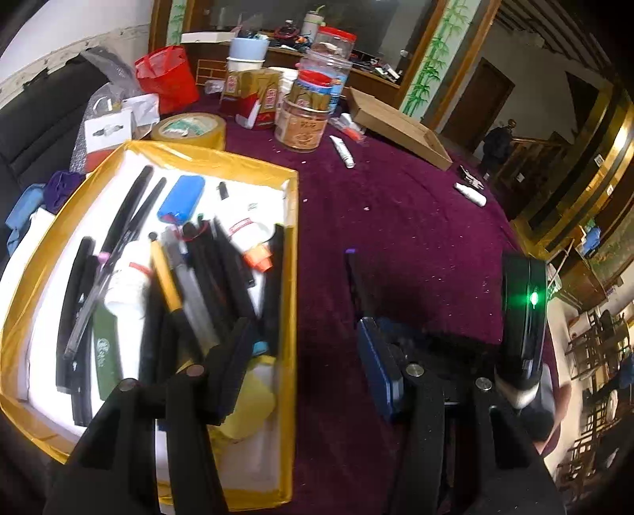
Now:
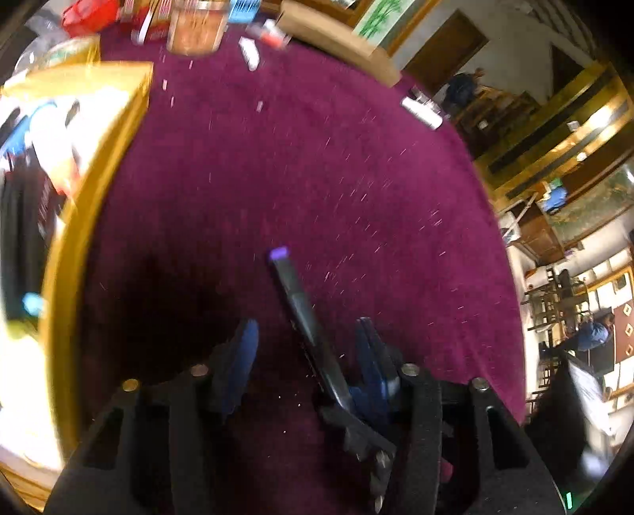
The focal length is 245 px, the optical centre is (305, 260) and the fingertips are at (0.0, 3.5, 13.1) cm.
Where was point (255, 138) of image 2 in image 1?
[370, 239]
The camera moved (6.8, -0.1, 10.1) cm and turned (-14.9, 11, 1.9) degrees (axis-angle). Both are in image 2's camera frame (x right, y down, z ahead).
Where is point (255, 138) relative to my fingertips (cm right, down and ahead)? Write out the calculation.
In image 1: (370, 239)
Lens distortion: too large to triangulate
Estimated depth ≈ 19.6 cm
Right of the camera ≈ -4.4 cm
Down from the camera ≈ -10.9 cm
From the fingertips = (right, down, depth) − fingertips = (-4.4, -10.9, 19.6) − (0.0, 3.5, 13.1) = (-4.4, -14.4, 6.5) cm
If I closed now, would that point be between the fingertips? no
